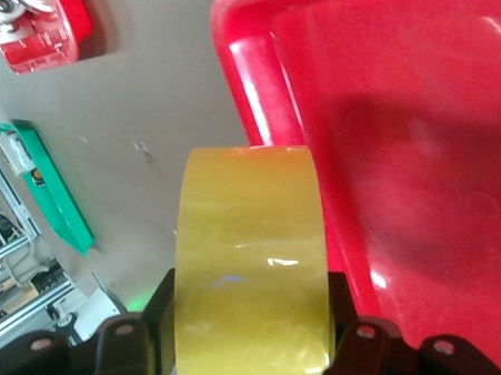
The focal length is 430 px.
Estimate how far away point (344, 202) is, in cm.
28.8
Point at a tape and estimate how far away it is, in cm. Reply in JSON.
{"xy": [252, 311], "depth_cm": 13.6}
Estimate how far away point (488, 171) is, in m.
0.20
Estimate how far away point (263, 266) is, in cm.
14.1
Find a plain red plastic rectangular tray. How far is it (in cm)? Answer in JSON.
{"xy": [449, 50], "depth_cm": 18.9}
